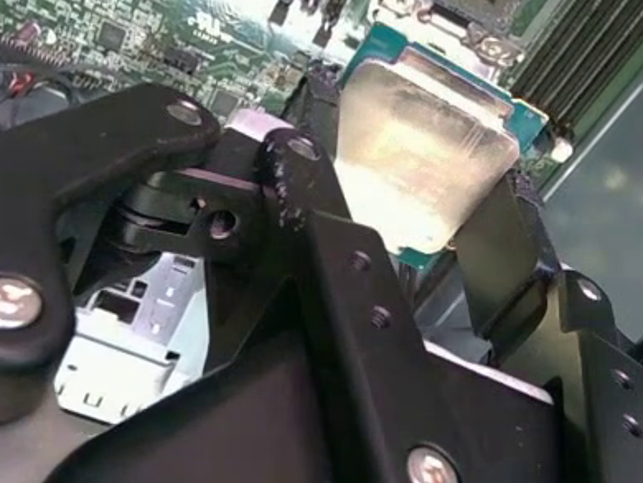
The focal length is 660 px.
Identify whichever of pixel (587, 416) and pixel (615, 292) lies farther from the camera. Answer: Pixel (615, 292)
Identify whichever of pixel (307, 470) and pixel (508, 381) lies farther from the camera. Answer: Pixel (508, 381)
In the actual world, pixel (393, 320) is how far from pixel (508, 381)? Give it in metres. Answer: Approximately 0.024 metres
